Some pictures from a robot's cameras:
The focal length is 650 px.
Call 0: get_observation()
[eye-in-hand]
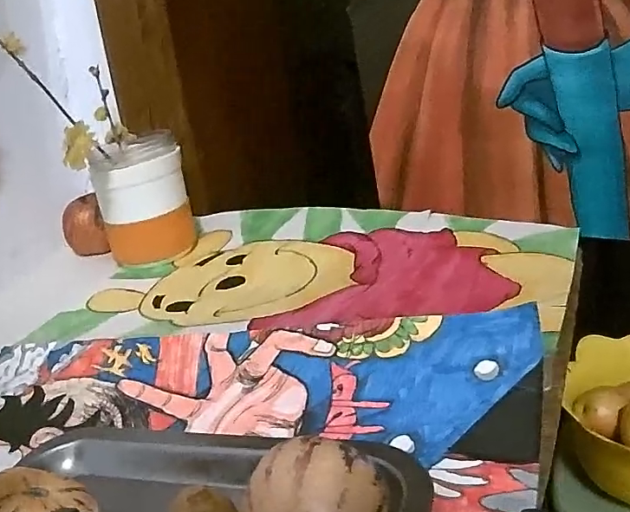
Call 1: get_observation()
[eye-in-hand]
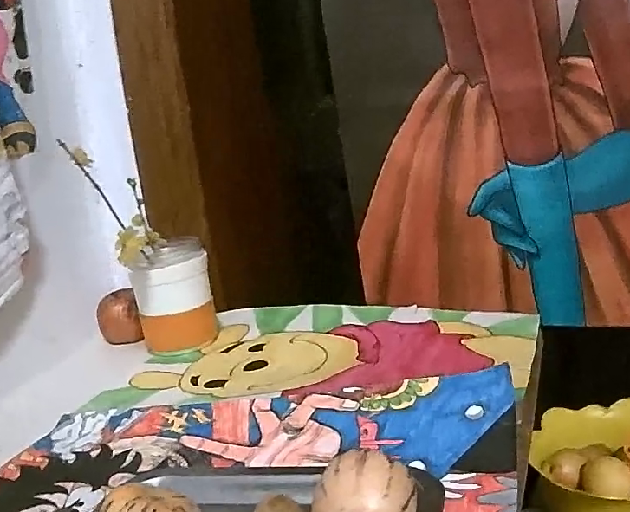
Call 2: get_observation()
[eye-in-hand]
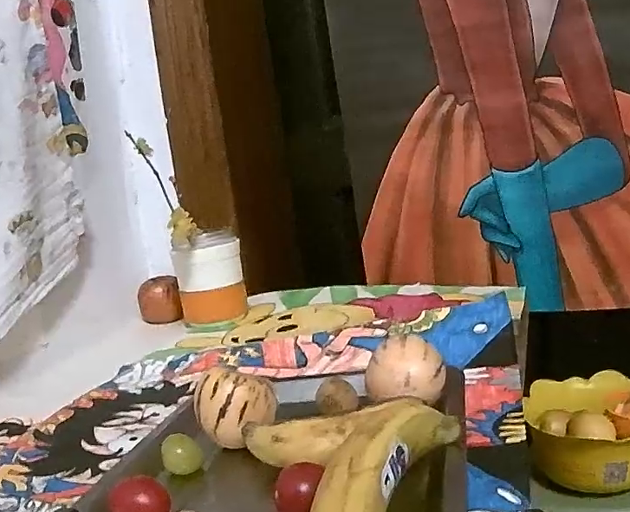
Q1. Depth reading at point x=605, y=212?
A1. 34.3in.

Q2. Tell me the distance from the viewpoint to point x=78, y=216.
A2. 28.0in.

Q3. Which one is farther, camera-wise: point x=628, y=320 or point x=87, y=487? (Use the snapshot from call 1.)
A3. Point x=628, y=320.

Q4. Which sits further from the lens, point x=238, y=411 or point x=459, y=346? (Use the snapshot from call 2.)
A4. Point x=459, y=346.

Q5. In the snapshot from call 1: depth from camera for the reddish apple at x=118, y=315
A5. 27.0in.

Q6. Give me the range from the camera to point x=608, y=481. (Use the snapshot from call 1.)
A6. 23.0in.

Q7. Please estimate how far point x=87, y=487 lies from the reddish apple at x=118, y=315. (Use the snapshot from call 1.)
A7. 12.0in.

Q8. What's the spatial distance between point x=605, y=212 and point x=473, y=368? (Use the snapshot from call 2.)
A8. 21.2in.

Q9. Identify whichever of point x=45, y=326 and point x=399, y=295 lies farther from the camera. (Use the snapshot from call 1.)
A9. Point x=399, y=295.

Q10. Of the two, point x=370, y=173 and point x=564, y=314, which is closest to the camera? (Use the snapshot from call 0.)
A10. Point x=564, y=314.

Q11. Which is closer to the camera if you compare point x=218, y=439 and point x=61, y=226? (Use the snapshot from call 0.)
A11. Point x=218, y=439.

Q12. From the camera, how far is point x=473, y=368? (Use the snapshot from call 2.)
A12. 17.8in.

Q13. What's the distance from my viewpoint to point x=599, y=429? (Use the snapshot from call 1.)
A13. 28.1in.

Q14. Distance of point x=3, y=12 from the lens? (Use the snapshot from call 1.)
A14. 24.1in.

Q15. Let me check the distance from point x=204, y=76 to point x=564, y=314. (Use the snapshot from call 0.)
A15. 17.0in.

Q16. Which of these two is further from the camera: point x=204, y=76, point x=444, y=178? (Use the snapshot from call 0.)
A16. Point x=444, y=178.

